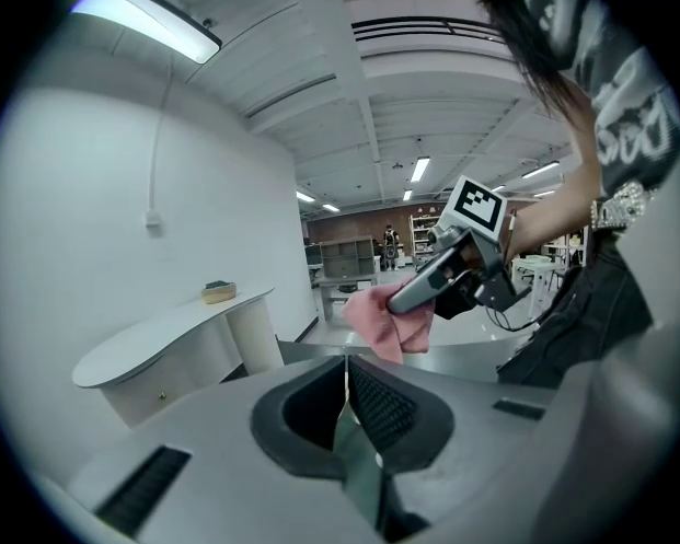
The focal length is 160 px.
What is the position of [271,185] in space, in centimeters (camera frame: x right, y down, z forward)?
(-88.8, -111.5, 190.3)

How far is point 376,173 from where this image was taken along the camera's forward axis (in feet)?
11.845

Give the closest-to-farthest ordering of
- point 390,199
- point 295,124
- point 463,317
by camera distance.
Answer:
1. point 295,124
2. point 463,317
3. point 390,199

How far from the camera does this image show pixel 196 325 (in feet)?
1.806

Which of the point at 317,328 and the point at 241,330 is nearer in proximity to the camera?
the point at 241,330

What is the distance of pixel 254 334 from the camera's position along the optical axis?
0.973 metres

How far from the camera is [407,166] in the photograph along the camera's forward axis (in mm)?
3295

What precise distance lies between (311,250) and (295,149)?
2749 millimetres

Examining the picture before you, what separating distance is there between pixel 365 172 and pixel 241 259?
11.263 feet

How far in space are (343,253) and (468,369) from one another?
2289mm

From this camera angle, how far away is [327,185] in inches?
162.34

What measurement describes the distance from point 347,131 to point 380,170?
123.7cm

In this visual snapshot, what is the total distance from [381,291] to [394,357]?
0.276ft

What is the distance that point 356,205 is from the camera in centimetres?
491.1

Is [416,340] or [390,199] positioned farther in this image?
[390,199]

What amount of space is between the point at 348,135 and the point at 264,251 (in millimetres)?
2150

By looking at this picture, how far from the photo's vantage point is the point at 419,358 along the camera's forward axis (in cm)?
120.7

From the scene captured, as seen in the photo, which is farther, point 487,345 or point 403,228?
point 403,228

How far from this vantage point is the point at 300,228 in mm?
2564

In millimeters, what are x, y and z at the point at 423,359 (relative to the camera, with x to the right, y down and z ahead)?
(686, 725, 1183)

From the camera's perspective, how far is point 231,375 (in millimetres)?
1139

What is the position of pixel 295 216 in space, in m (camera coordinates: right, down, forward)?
(-0.691, -0.861, 2.430)

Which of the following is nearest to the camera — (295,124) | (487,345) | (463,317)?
(487,345)
